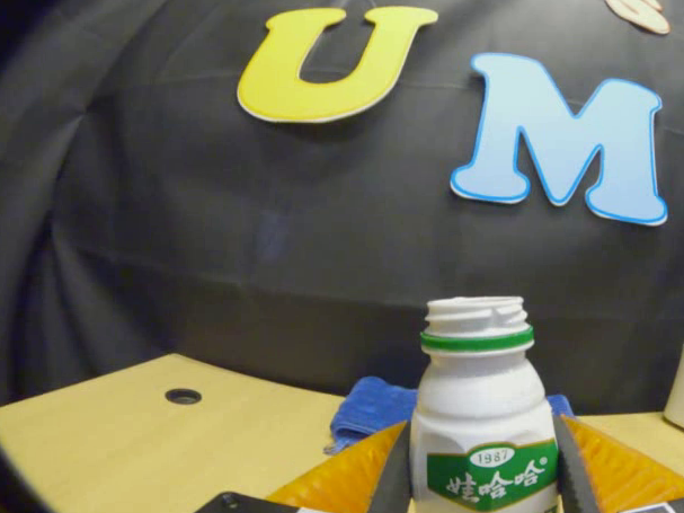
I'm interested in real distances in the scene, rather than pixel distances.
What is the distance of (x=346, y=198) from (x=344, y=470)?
479mm

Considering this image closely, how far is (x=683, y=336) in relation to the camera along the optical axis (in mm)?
392

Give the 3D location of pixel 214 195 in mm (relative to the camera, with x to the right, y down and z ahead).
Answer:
(-232, -116, 605)

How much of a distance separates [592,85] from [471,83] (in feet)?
0.73

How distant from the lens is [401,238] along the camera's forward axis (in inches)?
20.47

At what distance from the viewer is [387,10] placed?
1.832 feet

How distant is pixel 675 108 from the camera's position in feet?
1.34

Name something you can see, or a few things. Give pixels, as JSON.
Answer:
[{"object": "white plastic water bottle", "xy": [485, 463]}]

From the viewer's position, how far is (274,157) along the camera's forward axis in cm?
58.0

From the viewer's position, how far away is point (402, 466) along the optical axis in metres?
0.10

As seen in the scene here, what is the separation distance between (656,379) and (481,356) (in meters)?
0.60

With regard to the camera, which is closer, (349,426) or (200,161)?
(349,426)

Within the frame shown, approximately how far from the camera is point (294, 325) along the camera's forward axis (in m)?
0.56

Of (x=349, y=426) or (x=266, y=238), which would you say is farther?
(x=266, y=238)

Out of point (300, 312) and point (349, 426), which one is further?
point (300, 312)

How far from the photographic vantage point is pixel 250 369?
585 millimetres

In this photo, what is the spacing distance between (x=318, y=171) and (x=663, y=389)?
72.9cm

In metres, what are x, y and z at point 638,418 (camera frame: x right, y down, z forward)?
(0.455, 0.317, 0.384)
